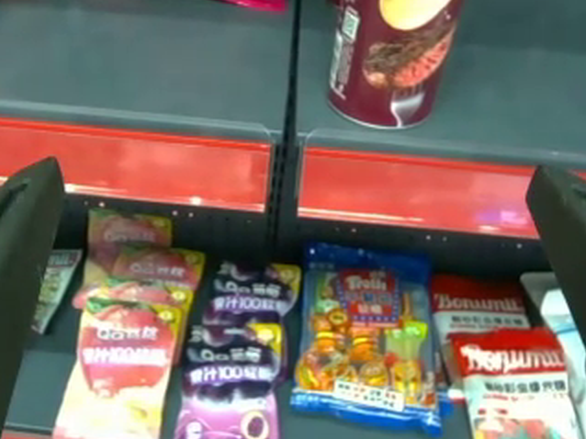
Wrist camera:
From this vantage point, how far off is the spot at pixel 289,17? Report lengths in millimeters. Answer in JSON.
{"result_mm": 450}

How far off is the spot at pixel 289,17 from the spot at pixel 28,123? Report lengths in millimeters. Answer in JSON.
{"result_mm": 215}

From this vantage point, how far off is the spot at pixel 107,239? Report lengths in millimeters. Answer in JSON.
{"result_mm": 777}

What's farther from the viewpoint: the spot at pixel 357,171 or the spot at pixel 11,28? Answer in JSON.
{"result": "spot at pixel 11,28"}

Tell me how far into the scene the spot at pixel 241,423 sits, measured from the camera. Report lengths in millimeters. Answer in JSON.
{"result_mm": 617}

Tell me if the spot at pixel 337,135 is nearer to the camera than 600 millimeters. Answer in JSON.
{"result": true}

